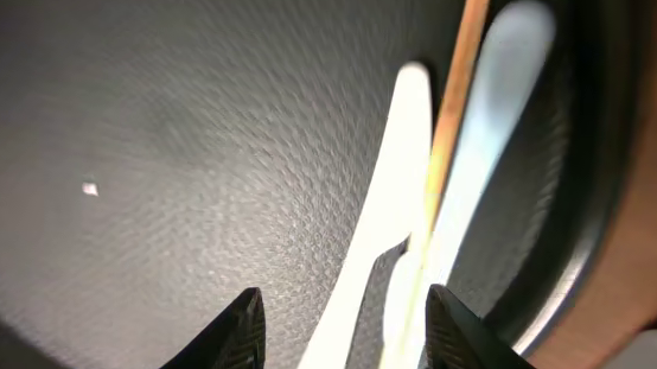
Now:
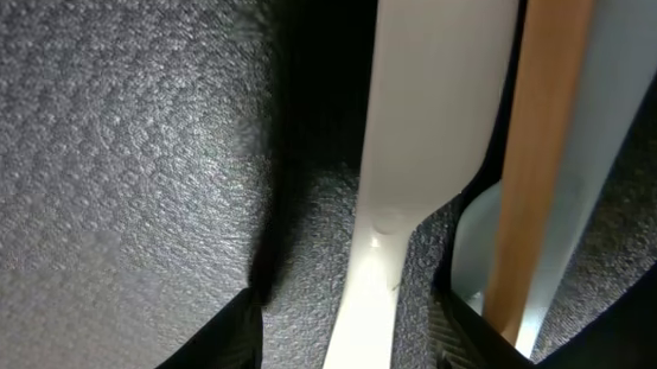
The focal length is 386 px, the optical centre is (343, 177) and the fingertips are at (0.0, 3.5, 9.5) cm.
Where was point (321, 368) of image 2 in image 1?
[307, 340]
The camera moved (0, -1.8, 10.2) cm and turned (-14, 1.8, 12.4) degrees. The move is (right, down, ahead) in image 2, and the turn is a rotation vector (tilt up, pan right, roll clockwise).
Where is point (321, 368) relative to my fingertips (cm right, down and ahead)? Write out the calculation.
Same point in image 1: (307, 340)
Lens distortion: small
With the camera's turn undone = (307, 340) rotated by (14, -1.8, -12.4) degrees = (321, 243)
Disparity in y = 243 − 368 = -125 px
Pixels from centre = 243 − 177 = 66 px
Depth = (focal length × move down − pixels from centre × move ahead) / disparity = (386 × (-1.8) − 66 × 10.2) / (-125) = (-694.8 − 673.2) / (-125) = -1368 / (-125) = 10.9 cm
Right of the camera = (x − centre x) × depth / focal length = (321 − 343) × 10.9 / 386 = -0.6 cm
Down from the camera = (y − centre y) × depth / focal length = (368 − 177) × 10.9 / 386 = 5.4 cm
From the fingertips = (right, down, depth) − fingertips = (-0.6, 5.4, 10.9) − (0.0, 3.5, 9.5) = (-0.6, 1.9, 1.4) cm
Would the fingertips close on that exact spot? no
